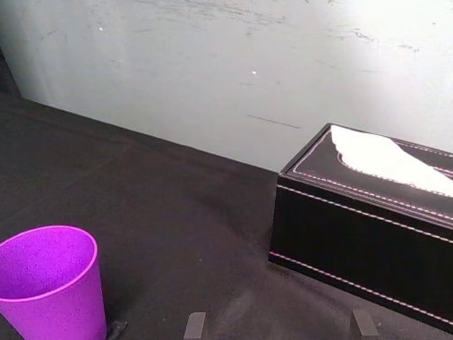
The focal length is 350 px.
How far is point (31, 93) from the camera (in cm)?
103.8
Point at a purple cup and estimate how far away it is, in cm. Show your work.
Position in the image: (39, 276)
Edges: (12, 238), (105, 338)
Span in the image = √((105 - 12)² + (338 - 238)²) = 137 px
Physical span ≈ 9.2 cm
Depth = focal length · physical span / span in the image = 350 · 9.2 / 137 = 23.5 cm
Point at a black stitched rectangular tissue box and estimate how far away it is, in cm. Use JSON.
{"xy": [439, 258], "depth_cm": 25.0}
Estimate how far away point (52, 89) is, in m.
0.985
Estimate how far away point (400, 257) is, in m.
0.264
